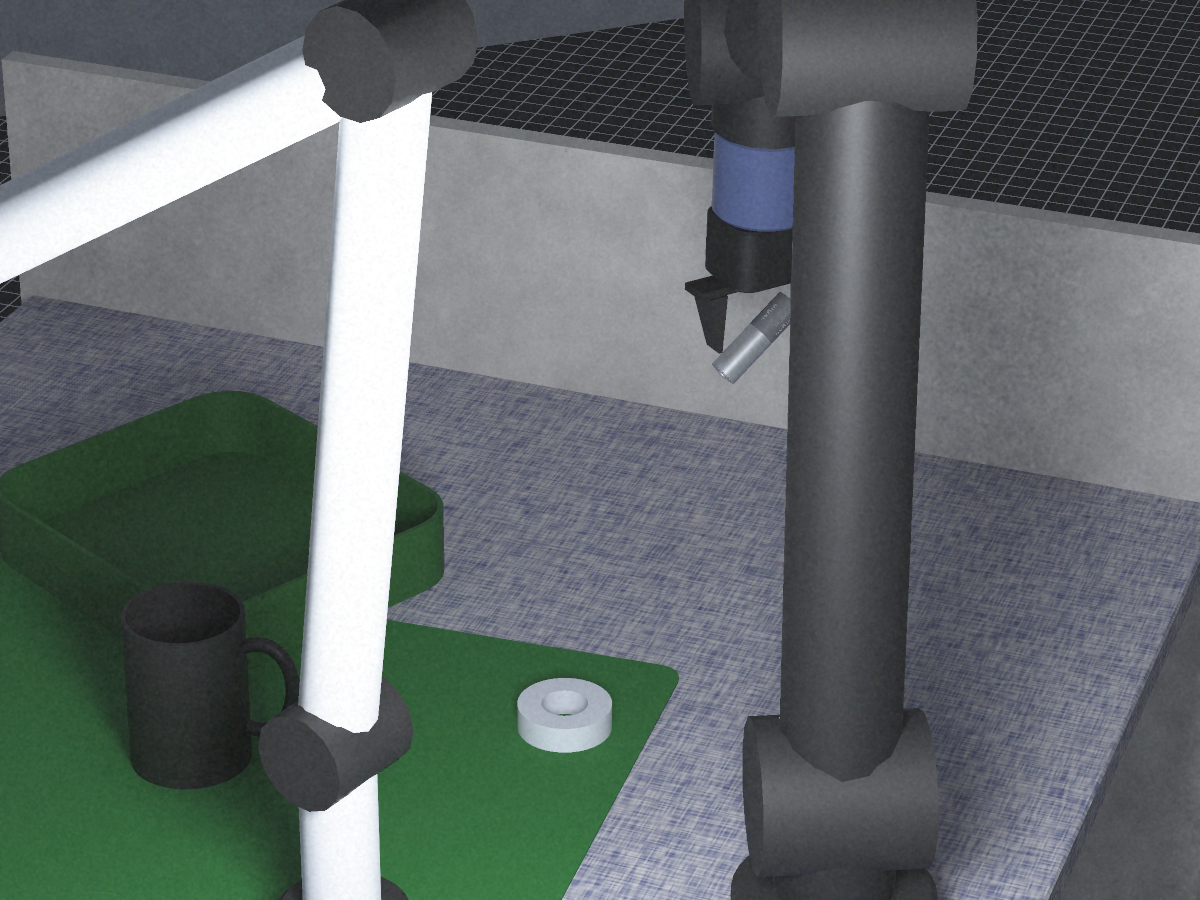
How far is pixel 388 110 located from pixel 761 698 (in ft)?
2.42

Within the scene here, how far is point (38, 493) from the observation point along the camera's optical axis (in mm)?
2640

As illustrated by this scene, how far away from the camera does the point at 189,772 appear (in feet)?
7.66

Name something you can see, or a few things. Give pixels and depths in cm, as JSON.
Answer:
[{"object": "battery", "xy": [754, 339], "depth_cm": 244.0}, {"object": "mug", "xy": [192, 684], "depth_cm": 230.1}]

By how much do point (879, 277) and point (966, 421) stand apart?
0.78 m

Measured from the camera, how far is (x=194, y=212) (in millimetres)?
2910

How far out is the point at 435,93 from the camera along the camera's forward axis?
4976 millimetres

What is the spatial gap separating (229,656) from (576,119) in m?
2.66

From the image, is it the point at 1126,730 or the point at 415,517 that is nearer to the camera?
the point at 1126,730

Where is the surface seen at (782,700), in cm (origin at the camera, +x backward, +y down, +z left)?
(-211.7, 15.2, -11.0)

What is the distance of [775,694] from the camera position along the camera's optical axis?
96.49 inches

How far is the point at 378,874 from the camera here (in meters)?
2.15

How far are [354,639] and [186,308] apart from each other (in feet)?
3.17

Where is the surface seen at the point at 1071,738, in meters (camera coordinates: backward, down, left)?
(-2.403, 0.198, -0.324)

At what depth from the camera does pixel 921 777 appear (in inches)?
83.19

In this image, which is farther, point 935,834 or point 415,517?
point 415,517

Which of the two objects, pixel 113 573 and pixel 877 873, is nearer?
pixel 877 873

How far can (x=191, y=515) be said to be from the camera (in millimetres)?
2661
